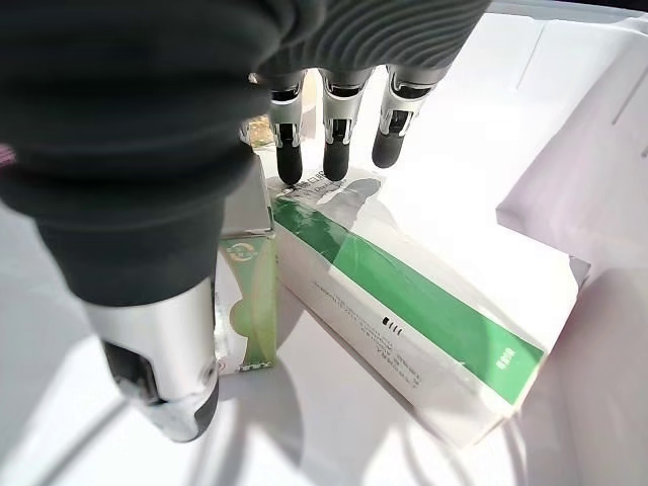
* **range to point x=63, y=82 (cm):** 3.6
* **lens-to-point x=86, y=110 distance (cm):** 3.7
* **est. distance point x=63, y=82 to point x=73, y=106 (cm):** 0.3
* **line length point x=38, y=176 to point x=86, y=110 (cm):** 1.3
